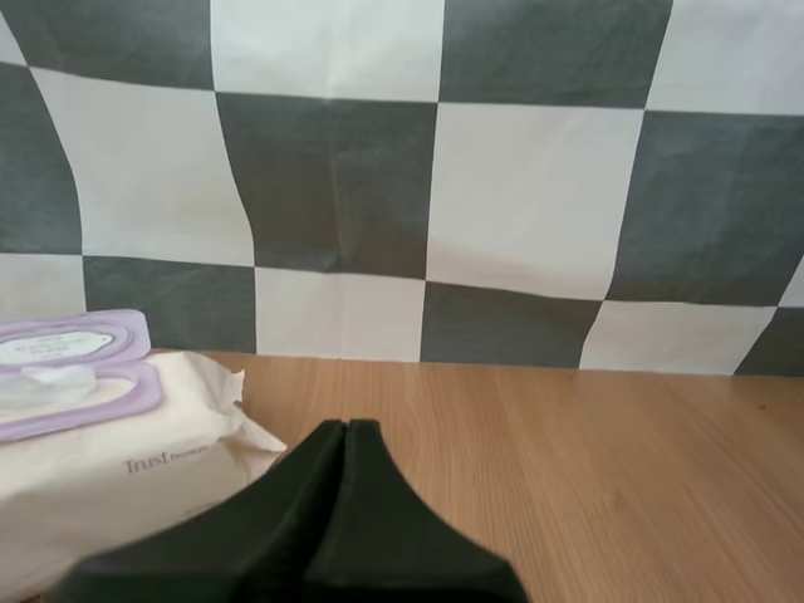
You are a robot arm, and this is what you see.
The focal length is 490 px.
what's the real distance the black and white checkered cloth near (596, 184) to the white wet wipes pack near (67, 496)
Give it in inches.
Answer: That's roughly 15.7 inches.
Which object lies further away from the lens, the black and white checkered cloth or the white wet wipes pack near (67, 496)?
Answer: Probably the black and white checkered cloth.
